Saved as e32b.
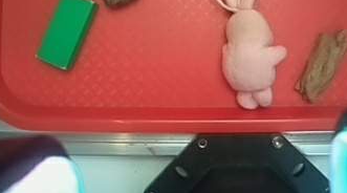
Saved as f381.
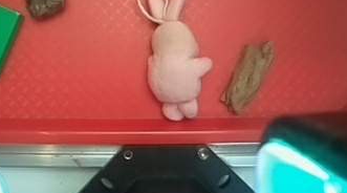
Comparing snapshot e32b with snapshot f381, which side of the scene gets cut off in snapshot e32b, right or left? right
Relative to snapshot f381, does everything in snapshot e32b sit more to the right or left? right
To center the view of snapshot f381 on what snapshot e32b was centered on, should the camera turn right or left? left
